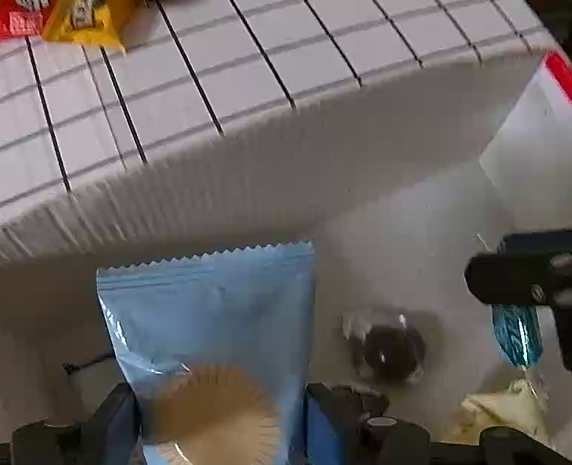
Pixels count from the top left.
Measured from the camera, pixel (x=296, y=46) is 13.7 in away.
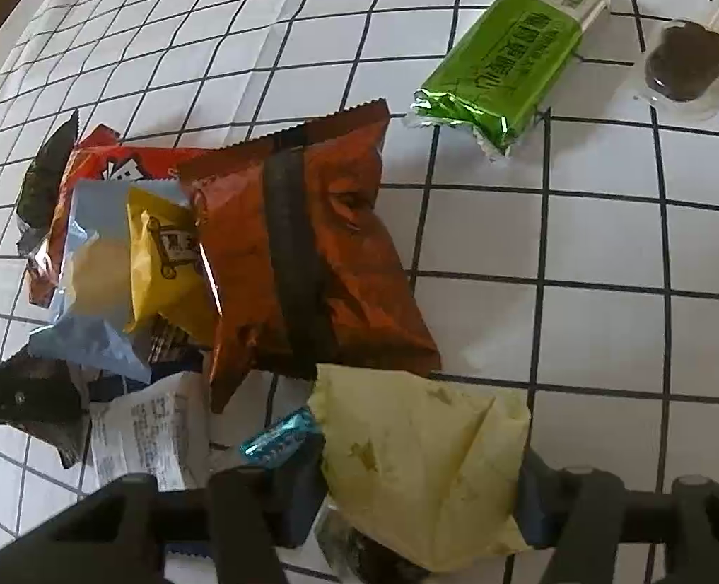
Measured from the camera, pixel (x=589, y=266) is 7.0 in away.
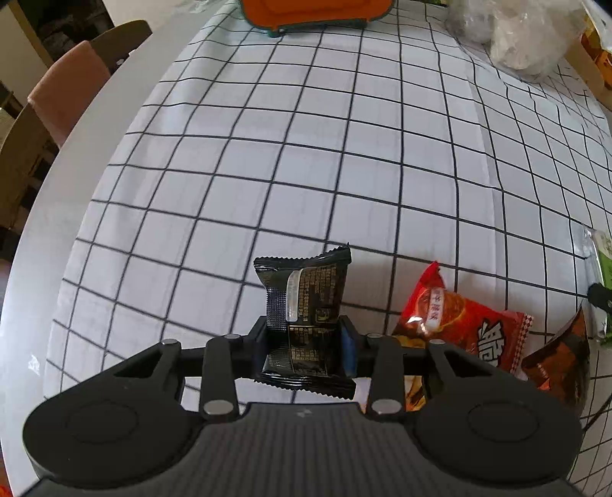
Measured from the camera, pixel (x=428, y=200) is 7.8 in away.
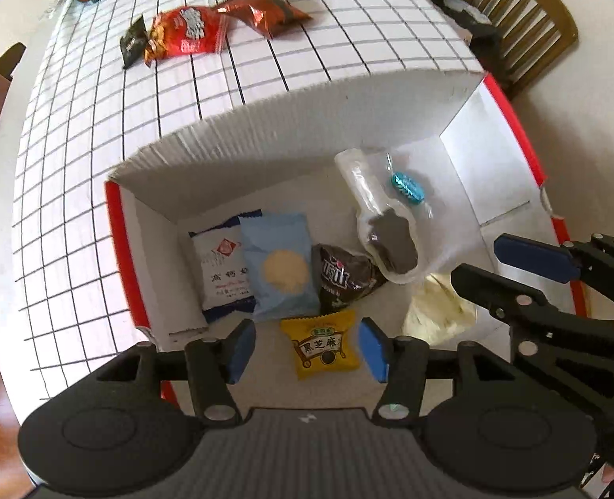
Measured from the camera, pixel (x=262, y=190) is 9.9 in away.
